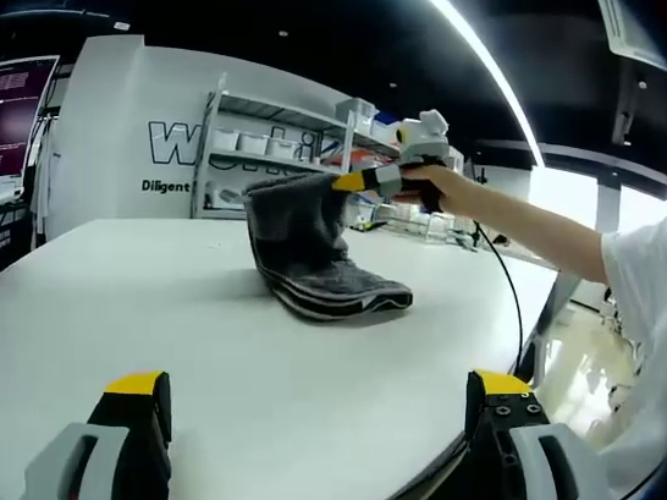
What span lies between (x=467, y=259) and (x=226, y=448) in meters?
1.12

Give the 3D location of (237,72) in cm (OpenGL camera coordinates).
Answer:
(-108.0, 210.9, -236.9)

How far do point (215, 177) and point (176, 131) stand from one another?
706mm

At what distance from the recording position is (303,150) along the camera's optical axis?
124.67 inches

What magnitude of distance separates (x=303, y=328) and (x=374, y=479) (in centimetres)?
17.8

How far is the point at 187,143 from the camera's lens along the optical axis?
2.26 m

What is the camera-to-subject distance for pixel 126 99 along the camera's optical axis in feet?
5.38

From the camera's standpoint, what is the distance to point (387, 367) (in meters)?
0.21

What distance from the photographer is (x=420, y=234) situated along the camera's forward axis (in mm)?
1401

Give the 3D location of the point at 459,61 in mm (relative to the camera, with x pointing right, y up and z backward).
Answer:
(1590, 2318, -2264)

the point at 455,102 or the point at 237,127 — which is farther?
the point at 455,102

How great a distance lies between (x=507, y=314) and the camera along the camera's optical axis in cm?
37.7

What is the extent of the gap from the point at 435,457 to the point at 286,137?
3.30 metres

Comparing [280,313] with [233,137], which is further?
[233,137]

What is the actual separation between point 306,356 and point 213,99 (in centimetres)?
286.3

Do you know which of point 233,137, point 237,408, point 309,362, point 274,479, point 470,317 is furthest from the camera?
point 233,137

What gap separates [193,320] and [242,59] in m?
3.32

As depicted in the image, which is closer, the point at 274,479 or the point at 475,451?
the point at 475,451

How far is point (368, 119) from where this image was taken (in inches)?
117.02

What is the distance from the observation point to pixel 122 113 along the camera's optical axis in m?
1.66

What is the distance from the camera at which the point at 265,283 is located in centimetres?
37.2

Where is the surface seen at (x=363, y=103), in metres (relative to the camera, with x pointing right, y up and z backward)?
(0.396, 1.831, -2.851)

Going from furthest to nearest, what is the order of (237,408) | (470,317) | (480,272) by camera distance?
(480,272) > (470,317) > (237,408)
